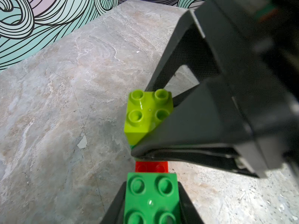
Range to the spot at (285, 215)? Roughly is fine. 14 cm
Range to the dark green brick at (150, 193)? Roughly is fine. 7 cm
Range to the spot at (119, 146)? Roughly is fine. 19 cm
Range to the spot at (39, 23)? Roughly is fine. 38 cm
Range to the spot at (59, 168)? Roughly is fine. 18 cm
Range to the spot at (10, 71)? Roughly is fine. 31 cm
